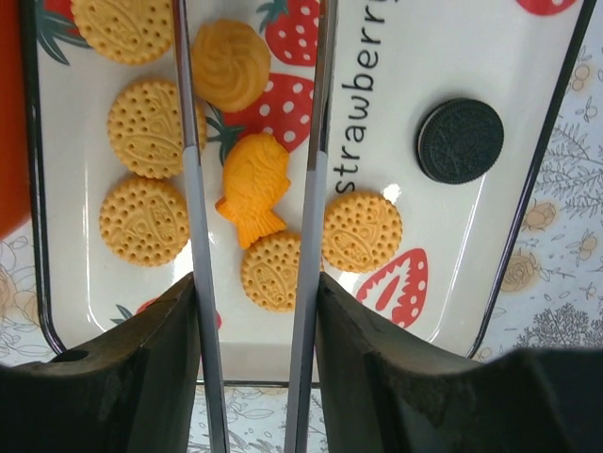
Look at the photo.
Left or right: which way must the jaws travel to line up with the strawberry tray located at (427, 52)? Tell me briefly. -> It's right for the strawberry tray.
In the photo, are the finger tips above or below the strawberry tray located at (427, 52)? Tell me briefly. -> The finger tips appear below the strawberry tray located at (427, 52) in the photo.
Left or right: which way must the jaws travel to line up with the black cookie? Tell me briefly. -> It's right for the black cookie.
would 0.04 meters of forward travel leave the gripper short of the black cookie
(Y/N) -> Y.
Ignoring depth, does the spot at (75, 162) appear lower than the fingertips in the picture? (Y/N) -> N.
